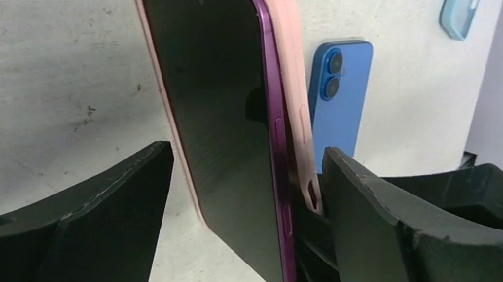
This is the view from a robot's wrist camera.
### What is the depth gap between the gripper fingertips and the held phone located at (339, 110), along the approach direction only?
I'd say 10.5 cm.

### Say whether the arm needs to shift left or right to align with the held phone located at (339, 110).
The held phone located at (339, 110)? right.

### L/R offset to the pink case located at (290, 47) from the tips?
Best guess: 1.5 cm right.

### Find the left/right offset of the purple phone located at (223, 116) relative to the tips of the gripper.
About 0.9 cm left, I think.

